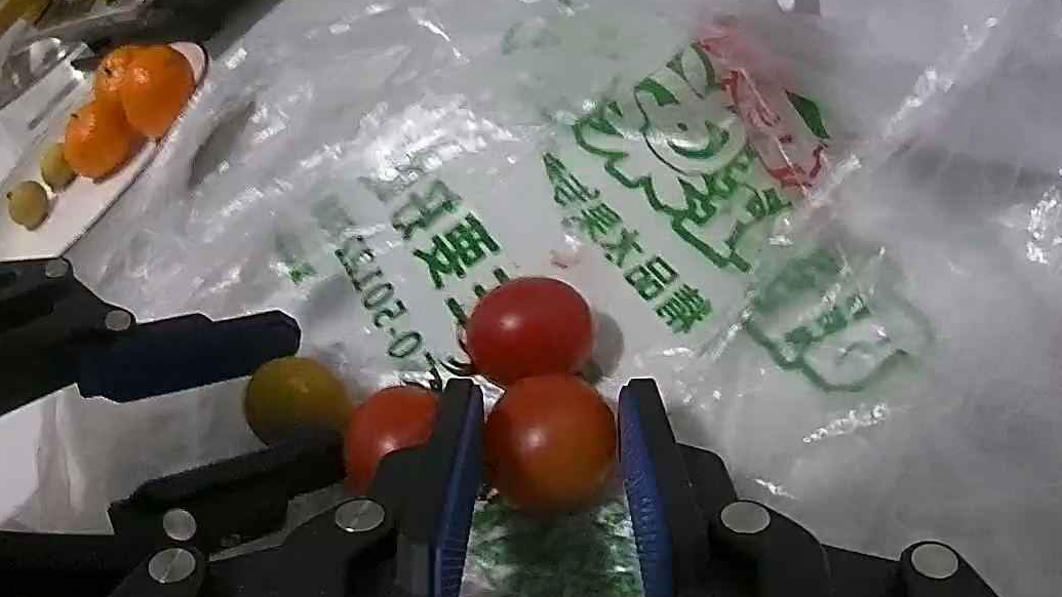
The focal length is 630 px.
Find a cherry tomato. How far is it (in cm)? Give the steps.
Pixel: (532, 326)
Edges: (466, 343), (590, 314)
Span in pixels = √((590 − 466)² + (343 − 314)²) = 127 px
Actual span ≈ 2.8 cm
Distance from the camera = focal length × actual span ÷ span in pixels = 630 × 2.8 ÷ 127 = 13.9 cm
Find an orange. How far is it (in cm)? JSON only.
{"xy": [155, 94], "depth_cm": 24.9}
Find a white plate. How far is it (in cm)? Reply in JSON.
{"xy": [75, 210], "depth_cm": 26.4}
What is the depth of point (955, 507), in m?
0.095
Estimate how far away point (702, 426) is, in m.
0.130
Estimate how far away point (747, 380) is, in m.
0.134
